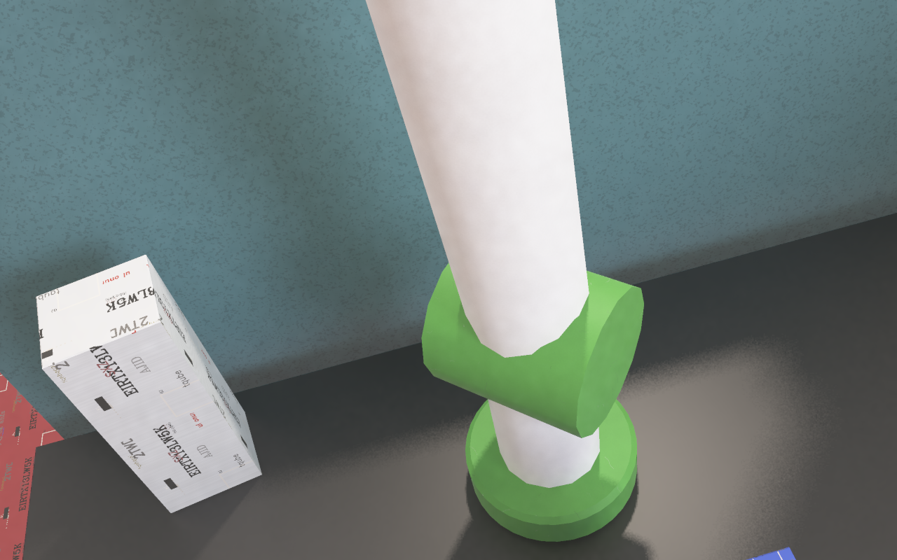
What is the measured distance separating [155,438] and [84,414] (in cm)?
5.8

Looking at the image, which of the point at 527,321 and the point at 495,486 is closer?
the point at 527,321

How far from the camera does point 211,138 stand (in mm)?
616

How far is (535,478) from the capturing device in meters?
0.602

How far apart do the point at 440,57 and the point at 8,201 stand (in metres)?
0.427

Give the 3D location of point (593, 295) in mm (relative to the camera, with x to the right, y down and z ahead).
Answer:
(80, 9, 486)

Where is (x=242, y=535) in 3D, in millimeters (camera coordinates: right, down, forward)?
(-155, 193, 660)

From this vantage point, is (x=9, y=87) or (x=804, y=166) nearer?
(x=9, y=87)

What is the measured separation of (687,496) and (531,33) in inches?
16.15

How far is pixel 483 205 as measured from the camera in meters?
0.388

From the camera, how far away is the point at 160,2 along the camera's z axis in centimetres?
53.6

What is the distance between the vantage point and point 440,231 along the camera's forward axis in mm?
439

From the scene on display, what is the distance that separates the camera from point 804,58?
0.678m

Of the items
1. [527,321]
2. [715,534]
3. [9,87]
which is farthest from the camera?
[715,534]

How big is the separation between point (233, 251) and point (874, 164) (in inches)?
22.28

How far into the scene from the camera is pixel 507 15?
313mm

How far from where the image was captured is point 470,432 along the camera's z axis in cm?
64.8

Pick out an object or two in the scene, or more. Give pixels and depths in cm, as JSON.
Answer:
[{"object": "box", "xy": [146, 383], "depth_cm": 57.4}]
